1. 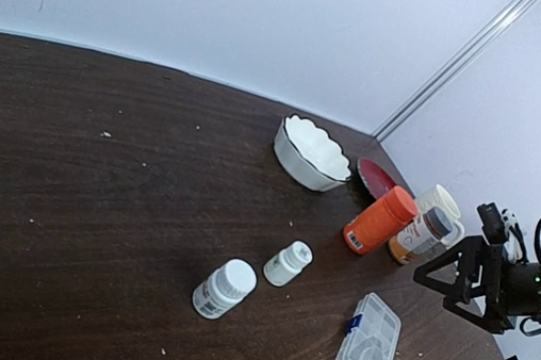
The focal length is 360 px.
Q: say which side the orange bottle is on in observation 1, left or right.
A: right
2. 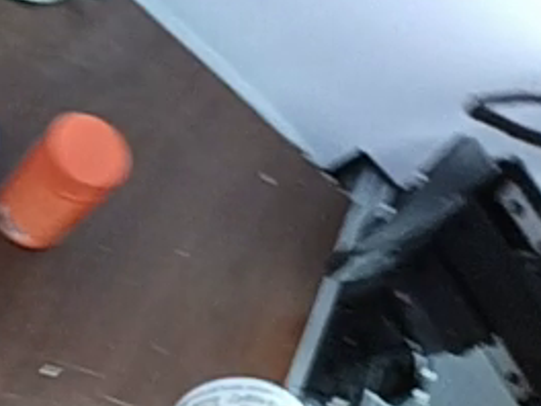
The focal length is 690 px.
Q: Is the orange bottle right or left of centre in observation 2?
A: left
